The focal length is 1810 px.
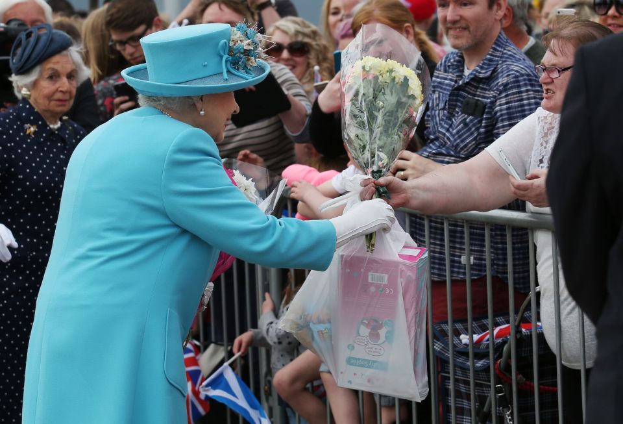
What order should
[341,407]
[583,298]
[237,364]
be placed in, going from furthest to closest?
[237,364] > [341,407] > [583,298]

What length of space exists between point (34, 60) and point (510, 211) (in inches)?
135

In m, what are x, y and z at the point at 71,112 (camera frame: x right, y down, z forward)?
(-1.46, -0.61, 11.04)

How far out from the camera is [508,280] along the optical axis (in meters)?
7.11

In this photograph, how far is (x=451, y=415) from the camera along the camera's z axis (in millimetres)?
7430

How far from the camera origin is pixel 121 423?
5.69 meters

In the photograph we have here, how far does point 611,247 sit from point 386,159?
9.16ft

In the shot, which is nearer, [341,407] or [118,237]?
[118,237]

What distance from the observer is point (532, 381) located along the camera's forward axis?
7.05m

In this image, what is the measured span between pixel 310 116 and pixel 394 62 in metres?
2.66

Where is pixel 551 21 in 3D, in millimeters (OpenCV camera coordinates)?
(1314, -1042, 9922)

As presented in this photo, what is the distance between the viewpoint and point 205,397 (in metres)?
9.27

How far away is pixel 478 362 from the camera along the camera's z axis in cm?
724

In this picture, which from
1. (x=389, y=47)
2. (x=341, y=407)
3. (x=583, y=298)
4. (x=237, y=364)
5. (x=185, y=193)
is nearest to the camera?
(x=583, y=298)

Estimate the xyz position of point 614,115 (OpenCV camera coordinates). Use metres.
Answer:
(0.60, -0.19, 3.58)

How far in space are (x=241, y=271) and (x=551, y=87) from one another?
3.64 metres

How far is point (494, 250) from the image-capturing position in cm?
748

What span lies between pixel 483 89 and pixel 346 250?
5.27 feet

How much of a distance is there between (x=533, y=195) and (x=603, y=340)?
8.77 feet

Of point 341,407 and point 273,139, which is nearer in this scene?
point 341,407

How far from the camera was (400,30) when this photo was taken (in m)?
9.21

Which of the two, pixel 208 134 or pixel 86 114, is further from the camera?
pixel 86 114

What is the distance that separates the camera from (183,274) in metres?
5.91
